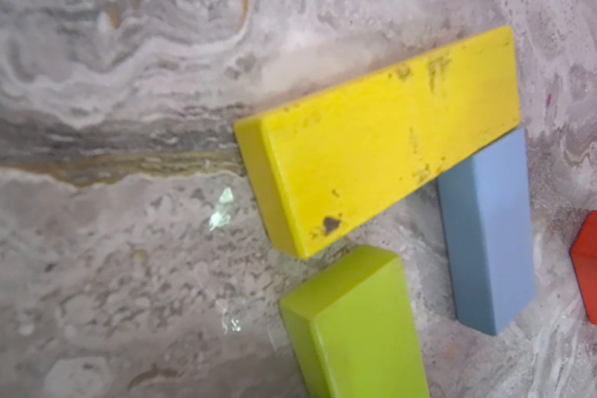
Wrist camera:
Calculate the distance from the light-blue block at 484,189 to the yellow block at 337,153.
[A] 11.3 centimeters
[B] 5.7 centimeters
[C] 22.1 centimeters
[D] 43.5 centimeters
Answer: [B]
From where this photo was taken, how far away is the lime green block at 348,317?
[A] 8.4 centimeters
[B] 4.3 centimeters
Answer: [A]
How much does the light-blue block at 484,189 measure along its longest side?
[A] 2.9 centimeters
[B] 5.9 centimeters
Answer: [B]
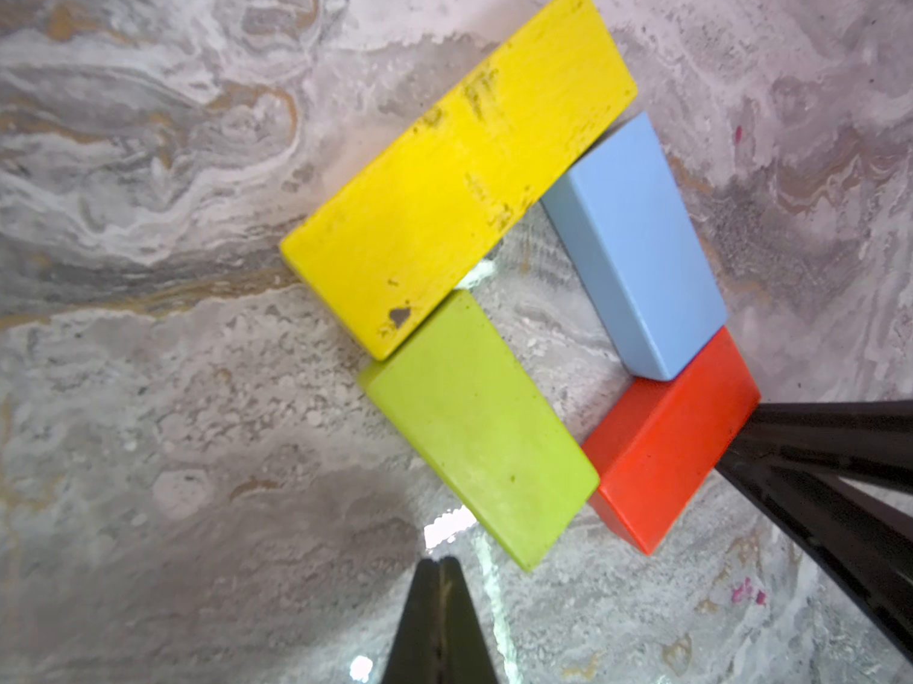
Calculate the distance from the lime green block at 453,389 to the yellow block at 397,238.
[A] 3.2 centimeters
[B] 6.5 centimeters
Answer: [A]
From where this photo was taken, how far away is the red block at 658,444?
[A] 5.7 centimeters
[B] 11.1 centimeters
Answer: [B]
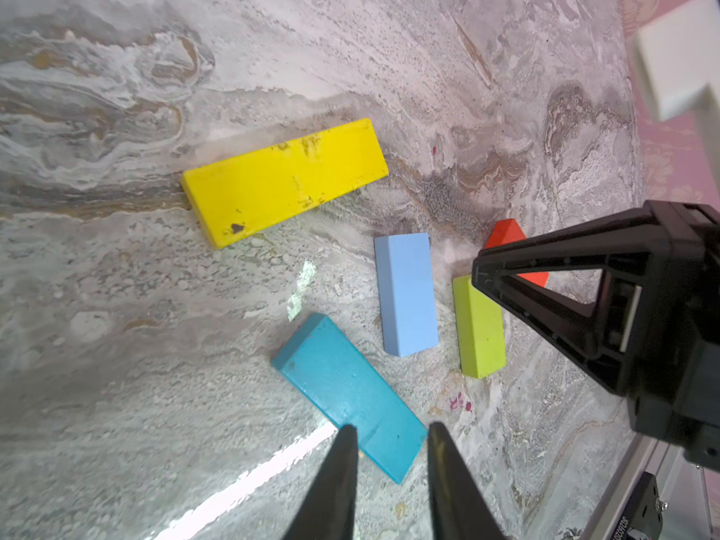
Calculate the distance from the blue block at 320,361 to the red block at 503,226.
[A] 79.0 centimeters
[B] 27.0 centimeters
[C] 46.2 centimeters
[D] 15.8 centimeters
Answer: [D]
From where this photo was taken, how far away is the yellow block at 248,192?
[A] 49.2 centimeters
[B] 25.5 centimeters
[C] 13.2 centimeters
Answer: [C]
